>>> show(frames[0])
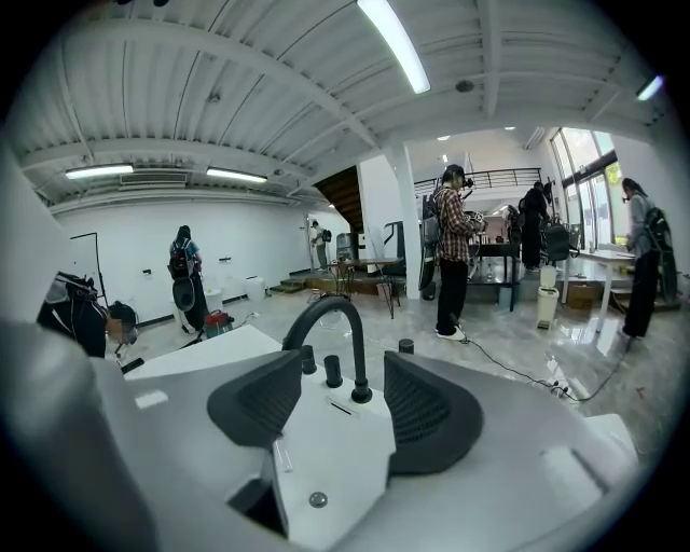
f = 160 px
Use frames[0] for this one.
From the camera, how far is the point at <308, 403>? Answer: 1.3 feet
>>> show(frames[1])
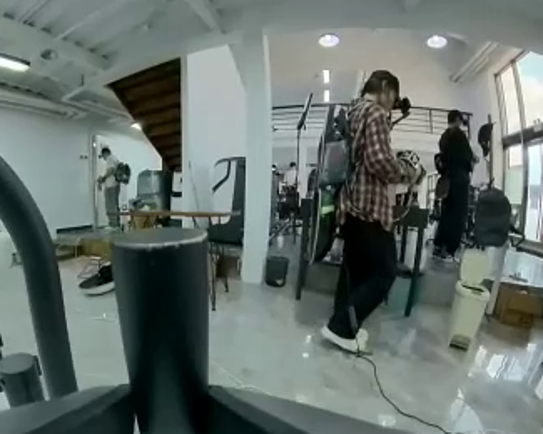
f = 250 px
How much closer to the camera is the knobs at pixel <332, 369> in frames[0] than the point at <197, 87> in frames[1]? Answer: 9.0 feet
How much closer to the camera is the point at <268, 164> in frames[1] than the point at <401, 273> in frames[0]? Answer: 1.8 feet
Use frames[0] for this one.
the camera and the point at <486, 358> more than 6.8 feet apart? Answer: no
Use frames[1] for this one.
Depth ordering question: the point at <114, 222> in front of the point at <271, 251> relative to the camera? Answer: no
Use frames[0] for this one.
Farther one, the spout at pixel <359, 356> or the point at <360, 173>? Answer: the point at <360, 173>
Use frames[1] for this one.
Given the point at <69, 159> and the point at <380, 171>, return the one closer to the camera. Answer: the point at <380, 171>
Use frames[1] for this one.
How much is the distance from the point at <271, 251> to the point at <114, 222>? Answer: 11.9 feet
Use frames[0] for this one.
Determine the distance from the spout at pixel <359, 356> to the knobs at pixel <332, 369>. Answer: 0.4 feet
